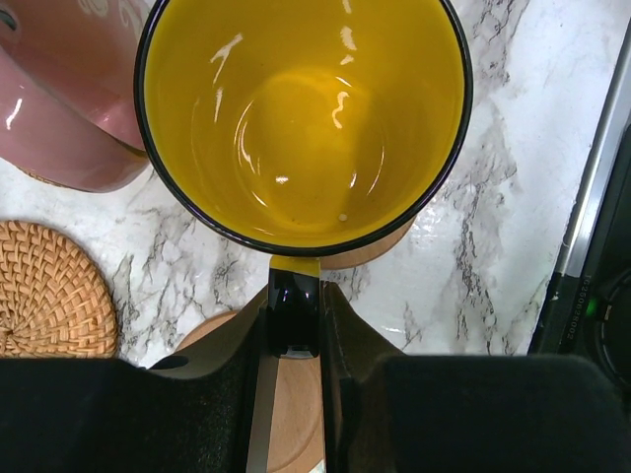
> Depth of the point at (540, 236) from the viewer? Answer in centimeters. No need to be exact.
19
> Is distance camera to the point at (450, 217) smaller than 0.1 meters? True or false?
False.
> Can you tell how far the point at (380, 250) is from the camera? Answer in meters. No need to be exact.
0.19
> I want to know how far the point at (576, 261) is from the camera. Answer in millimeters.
193
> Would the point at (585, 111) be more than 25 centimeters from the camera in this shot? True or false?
False.
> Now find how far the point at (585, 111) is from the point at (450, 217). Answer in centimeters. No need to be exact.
9
